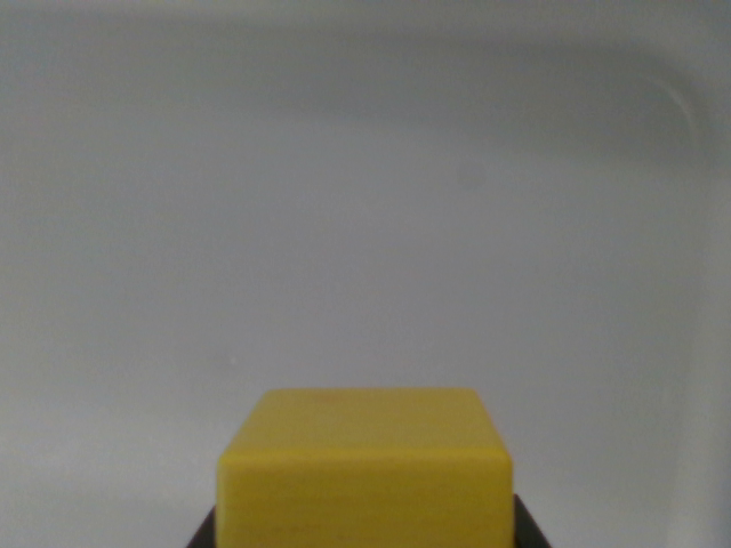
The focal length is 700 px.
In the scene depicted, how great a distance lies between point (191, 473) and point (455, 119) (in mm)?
231

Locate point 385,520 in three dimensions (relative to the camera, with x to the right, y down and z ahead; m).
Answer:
(0.002, 0.033, 0.096)

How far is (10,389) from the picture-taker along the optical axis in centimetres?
37.4

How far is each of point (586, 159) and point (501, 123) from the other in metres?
0.046

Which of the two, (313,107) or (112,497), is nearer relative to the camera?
(313,107)

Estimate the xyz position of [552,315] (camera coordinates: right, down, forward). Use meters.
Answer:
(0.093, 0.017, 0.359)

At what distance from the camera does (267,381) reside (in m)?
0.368

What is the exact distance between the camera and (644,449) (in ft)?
1.191

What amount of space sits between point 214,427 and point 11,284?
129mm

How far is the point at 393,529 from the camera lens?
0.316ft

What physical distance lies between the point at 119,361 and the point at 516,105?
0.244 metres

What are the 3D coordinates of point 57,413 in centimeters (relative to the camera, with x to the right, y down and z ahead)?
(-16.6, 7.0, 37.4)

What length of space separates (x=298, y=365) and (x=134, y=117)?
153mm

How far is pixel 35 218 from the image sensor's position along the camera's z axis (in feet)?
1.197

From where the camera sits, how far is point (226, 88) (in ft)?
1.163

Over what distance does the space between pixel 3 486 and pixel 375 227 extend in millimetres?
244

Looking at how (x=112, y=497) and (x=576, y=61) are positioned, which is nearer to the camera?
(x=576, y=61)

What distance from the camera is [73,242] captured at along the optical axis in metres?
0.365

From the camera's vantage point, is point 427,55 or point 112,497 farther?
point 112,497

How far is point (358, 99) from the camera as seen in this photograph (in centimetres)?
35.3

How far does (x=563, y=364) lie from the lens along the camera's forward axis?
1.185 ft
